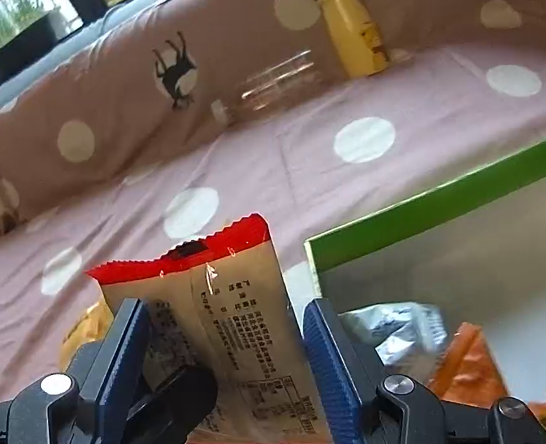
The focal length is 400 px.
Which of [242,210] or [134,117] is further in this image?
[134,117]

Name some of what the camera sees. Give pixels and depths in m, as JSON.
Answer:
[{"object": "orange bag", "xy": [468, 372], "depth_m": 0.167}, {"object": "silver bag", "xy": [403, 333], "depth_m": 0.209}]

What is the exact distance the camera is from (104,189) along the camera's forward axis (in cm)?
56.6

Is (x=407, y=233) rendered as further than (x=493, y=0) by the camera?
No

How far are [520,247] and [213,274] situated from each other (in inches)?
10.15

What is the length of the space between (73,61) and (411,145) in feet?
1.701

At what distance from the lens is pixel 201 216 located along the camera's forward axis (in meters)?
0.435

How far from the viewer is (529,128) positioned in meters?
0.330

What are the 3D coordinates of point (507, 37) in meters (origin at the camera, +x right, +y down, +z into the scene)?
(0.336, -0.248, 0.447)

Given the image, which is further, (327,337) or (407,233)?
(407,233)

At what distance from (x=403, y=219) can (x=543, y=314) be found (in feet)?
0.402

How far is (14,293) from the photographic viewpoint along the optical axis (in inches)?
18.34

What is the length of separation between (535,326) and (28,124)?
715 millimetres

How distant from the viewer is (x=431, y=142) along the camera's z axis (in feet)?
1.218

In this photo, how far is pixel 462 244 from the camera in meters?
0.279

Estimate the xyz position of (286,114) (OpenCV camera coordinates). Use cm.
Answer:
(1.9, -13.7, 50.1)

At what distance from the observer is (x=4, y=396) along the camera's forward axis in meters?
0.343

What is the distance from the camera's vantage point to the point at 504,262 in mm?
262
